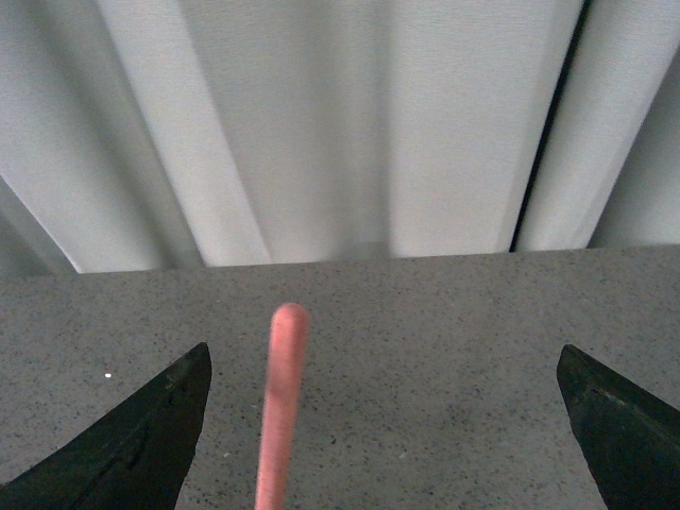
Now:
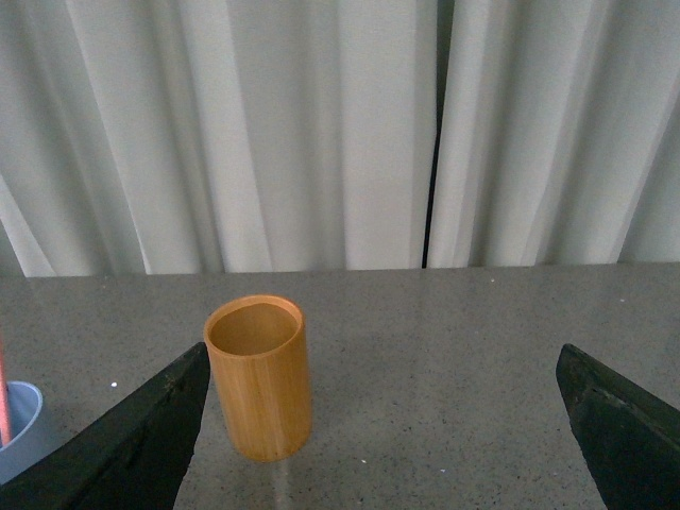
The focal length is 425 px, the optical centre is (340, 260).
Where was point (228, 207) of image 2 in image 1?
[184, 174]
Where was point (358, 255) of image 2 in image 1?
[412, 239]
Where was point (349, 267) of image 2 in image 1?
[395, 254]
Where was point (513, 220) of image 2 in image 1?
out of view
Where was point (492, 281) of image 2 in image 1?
[642, 282]
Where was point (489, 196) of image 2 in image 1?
[655, 130]
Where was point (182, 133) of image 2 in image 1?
[69, 34]
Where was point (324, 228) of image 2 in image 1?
[353, 194]
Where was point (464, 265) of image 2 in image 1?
[585, 246]
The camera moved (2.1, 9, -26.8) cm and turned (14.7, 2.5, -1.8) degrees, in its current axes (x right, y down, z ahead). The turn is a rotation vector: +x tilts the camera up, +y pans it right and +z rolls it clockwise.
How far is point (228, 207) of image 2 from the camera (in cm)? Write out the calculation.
In image 1: (184, 174)
Lens distortion: small
Corrected for the turn = (184, 174) rotated by (-14.7, -2.5, 1.8) degrees = (167, 279)
Shift in y = 279 - 207 = 72 px
Pixels from centre = 279 - 260 = 19 px
Depth = (focal length × move down - pixels from centre × move ahead) / shift = (425 × 9 - 19 × (-26.8)) / 72 = (3825 - (-509.2)) / 72 = 4334.2 / 72 = 60.2 cm
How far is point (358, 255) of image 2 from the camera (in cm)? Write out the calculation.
In image 1: (412, 239)
Lens distortion: small
Corrected for the turn = (412, 239) rotated by (-14.7, -2.5, 1.8) degrees = (393, 351)
Shift in y = 351 - 255 = 96 px
Pixels from centre = 351 - 260 = 91 px
Depth = (focal length × move down - pixels from centre × move ahead) / shift = (425 × 9 - 91 × (-26.8)) / 96 = (3825 - (-2438.8)) / 96 = 6263.8 / 96 = 65.2 cm
